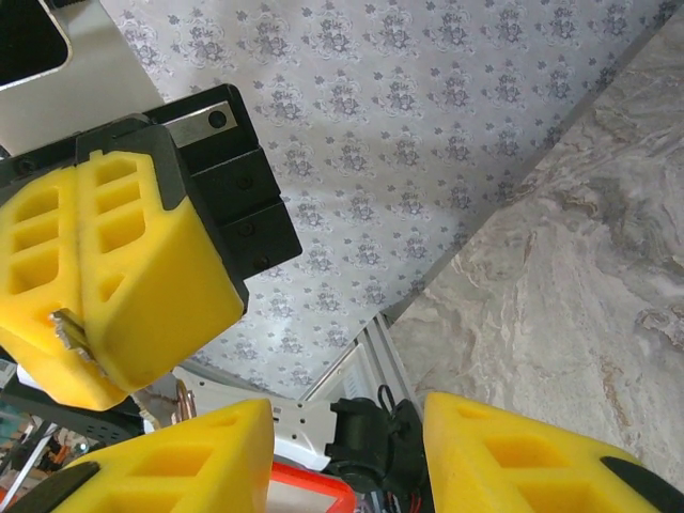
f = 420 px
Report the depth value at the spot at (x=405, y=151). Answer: approximately 669 mm
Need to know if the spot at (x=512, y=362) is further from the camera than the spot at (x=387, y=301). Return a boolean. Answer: false
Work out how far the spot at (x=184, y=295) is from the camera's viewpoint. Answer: approximately 91 mm
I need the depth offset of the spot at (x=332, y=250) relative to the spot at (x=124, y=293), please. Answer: approximately 645 mm
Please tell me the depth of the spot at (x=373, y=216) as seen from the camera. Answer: approximately 709 mm
